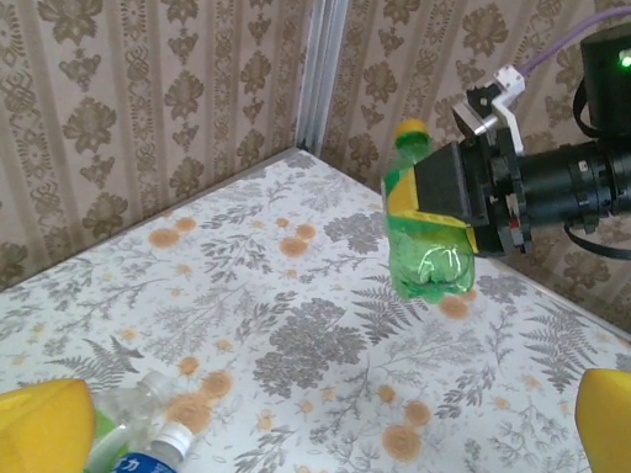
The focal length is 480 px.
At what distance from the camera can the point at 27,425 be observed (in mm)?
78

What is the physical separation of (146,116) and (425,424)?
0.508m

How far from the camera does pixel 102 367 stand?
513 millimetres

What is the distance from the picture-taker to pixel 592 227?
33.1 centimetres

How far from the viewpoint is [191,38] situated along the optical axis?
0.620 metres

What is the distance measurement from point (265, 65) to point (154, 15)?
230 mm

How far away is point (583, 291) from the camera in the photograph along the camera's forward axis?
74.5cm

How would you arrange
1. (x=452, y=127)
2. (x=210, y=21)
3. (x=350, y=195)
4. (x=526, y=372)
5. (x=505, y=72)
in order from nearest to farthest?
(x=505, y=72), (x=526, y=372), (x=210, y=21), (x=452, y=127), (x=350, y=195)

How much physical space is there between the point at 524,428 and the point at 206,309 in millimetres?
390

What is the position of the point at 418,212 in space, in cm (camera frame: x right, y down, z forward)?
(7.4, -1.7, 34.3)

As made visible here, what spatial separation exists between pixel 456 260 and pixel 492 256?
0.056 meters

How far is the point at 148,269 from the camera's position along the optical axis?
24.60 inches

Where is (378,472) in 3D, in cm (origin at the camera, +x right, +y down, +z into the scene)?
(6.2, 23.0, 47.3)

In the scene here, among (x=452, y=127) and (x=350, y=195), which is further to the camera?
(x=350, y=195)

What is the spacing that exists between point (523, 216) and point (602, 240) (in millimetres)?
454

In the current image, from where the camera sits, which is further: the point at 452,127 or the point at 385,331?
the point at 452,127

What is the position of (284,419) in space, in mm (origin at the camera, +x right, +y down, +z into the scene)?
(-32, 188, 500)

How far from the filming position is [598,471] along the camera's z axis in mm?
88

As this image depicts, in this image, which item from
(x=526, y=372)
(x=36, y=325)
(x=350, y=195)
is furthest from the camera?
(x=350, y=195)

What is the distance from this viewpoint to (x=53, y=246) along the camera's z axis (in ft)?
2.026

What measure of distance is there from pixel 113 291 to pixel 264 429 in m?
0.253

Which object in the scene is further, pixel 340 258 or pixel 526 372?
pixel 340 258

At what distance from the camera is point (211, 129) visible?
73.9cm
